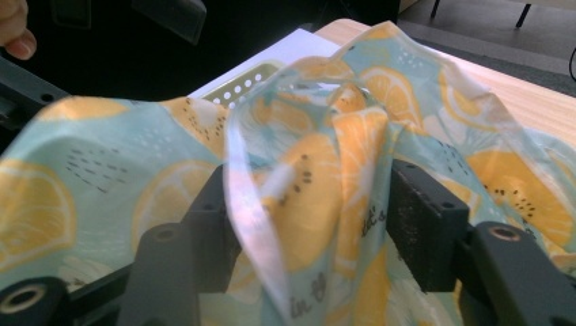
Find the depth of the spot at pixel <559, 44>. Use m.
The spot at pixel <559, 44> sits about 1.323m away.
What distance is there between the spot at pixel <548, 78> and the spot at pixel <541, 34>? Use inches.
Approximately 12.8in.
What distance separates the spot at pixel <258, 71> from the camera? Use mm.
Approximately 359mm.
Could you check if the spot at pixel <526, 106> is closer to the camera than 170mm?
Nope
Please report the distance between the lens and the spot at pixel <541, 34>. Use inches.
The camera is 54.6in from the spot at pixel <541, 34>.
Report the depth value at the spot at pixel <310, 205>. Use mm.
74mm.
